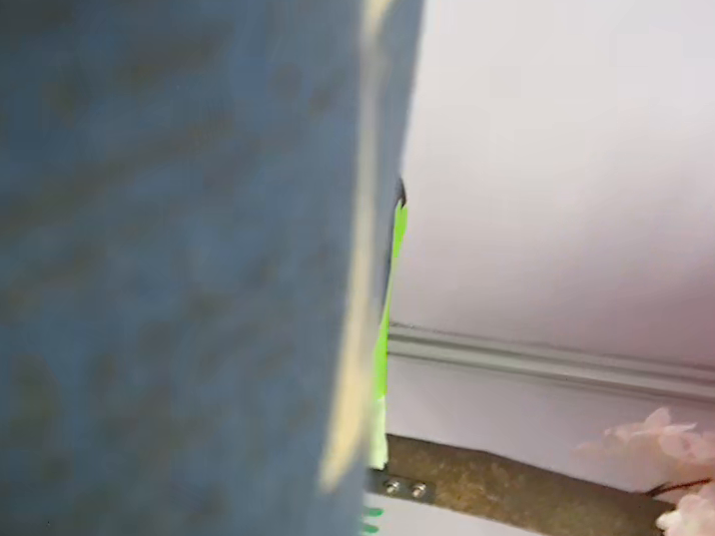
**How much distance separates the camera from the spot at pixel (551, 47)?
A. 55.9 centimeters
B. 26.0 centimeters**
A

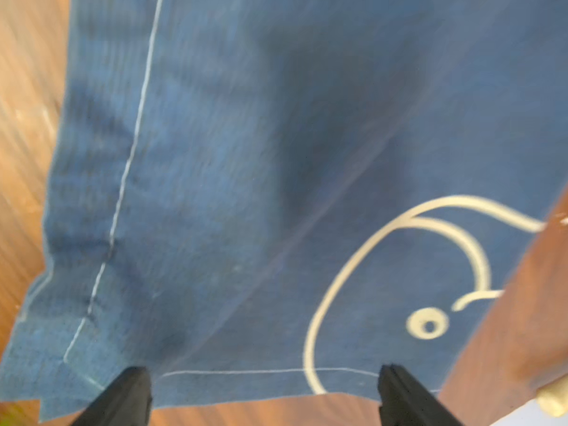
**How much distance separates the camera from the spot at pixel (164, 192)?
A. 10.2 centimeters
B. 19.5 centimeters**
A

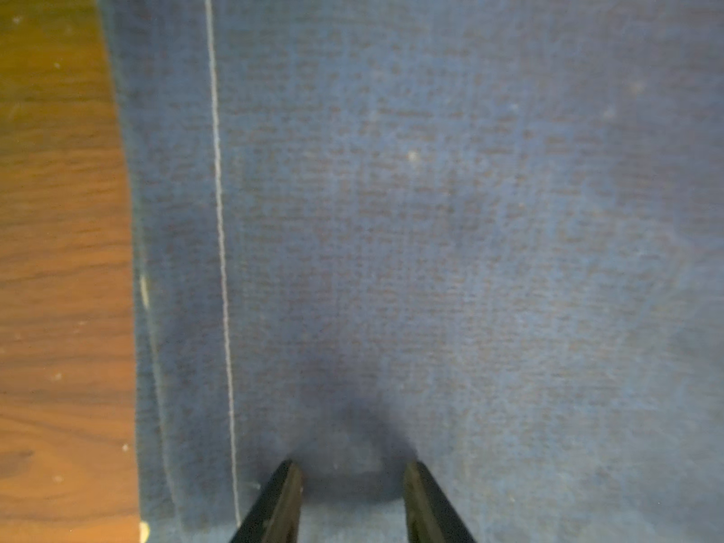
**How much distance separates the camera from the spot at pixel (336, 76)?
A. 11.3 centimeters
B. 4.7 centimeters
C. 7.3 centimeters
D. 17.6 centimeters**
C

